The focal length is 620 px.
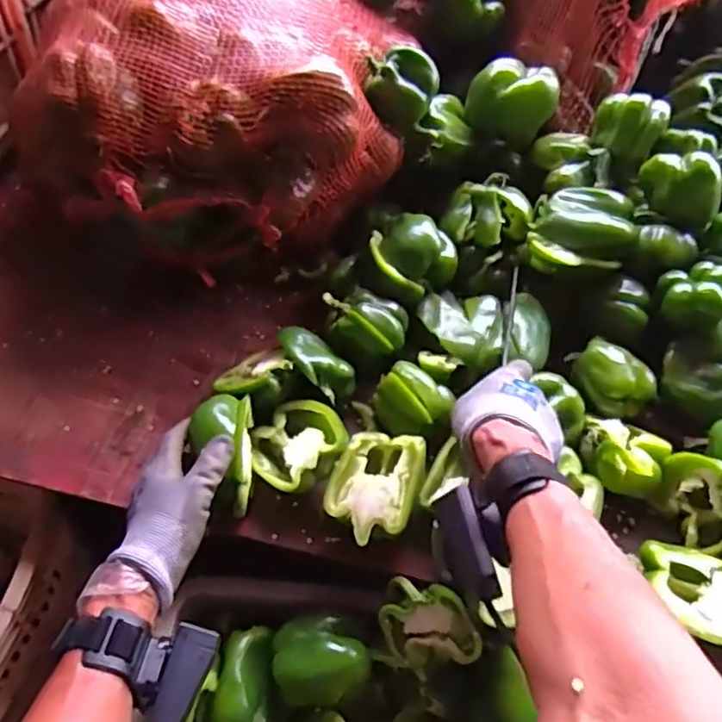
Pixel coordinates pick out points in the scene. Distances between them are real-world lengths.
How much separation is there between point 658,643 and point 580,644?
0.033m

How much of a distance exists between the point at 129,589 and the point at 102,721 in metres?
0.077

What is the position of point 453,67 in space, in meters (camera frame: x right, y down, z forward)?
(0.116, -0.367, 0.781)

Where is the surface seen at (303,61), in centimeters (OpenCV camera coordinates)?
(-5.2, -27.3, 56.9)

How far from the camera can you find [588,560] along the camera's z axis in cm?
31.3

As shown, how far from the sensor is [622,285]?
2.073 feet

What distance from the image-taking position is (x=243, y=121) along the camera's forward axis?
0.550m

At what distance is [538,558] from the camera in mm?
332

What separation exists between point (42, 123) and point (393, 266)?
0.468 meters

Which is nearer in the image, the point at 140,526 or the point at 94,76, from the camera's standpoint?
the point at 140,526

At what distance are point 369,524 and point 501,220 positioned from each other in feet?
1.116

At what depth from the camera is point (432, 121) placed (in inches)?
25.98

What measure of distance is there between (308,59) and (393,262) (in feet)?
0.657

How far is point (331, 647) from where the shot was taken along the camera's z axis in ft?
1.690

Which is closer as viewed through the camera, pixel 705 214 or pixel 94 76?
pixel 94 76

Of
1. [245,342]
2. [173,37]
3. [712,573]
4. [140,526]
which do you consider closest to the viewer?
[140,526]

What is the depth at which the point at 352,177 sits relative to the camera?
62.2 centimetres

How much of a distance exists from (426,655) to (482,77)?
0.570 meters

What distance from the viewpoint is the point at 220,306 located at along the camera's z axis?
67.0 cm

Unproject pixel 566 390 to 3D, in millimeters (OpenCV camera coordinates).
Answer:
(191, 28, 581)

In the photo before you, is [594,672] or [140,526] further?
[140,526]

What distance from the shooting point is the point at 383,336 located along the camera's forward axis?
1.953ft

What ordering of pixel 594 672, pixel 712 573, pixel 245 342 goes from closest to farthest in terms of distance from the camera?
pixel 594 672 < pixel 712 573 < pixel 245 342
